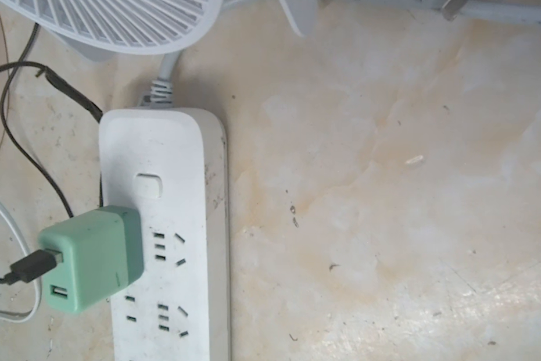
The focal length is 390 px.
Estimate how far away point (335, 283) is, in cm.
21.4
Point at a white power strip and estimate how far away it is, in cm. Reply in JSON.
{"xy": [162, 149], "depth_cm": 20.9}
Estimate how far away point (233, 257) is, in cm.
23.6
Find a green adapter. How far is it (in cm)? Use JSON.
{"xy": [93, 242], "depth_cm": 19.3}
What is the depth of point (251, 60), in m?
0.211
